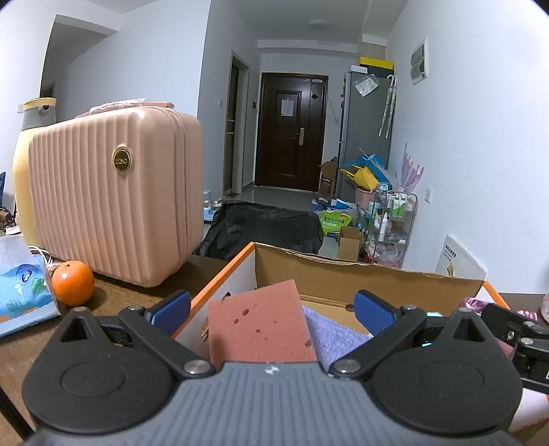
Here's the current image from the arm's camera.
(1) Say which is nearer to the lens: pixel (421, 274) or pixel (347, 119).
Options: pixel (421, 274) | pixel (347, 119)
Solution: pixel (421, 274)
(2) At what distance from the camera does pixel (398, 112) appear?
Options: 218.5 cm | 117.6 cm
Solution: 218.5 cm
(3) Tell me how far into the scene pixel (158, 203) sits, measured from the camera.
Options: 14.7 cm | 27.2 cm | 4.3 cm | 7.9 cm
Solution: 27.2 cm
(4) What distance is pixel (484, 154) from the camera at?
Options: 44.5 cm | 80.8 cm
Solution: 80.8 cm
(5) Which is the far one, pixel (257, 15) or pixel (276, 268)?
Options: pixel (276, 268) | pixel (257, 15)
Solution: pixel (257, 15)
